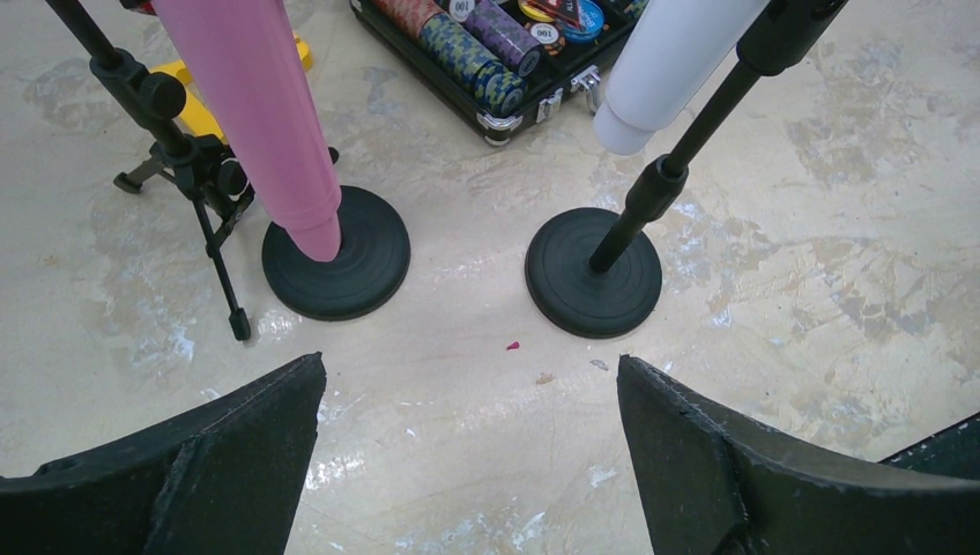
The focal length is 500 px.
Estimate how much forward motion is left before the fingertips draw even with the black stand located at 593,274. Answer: Approximately 0.181 m.
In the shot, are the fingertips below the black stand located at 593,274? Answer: Yes.
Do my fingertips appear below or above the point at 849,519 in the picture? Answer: Above.
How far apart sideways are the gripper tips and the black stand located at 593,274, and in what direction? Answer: Right 0.083 m.
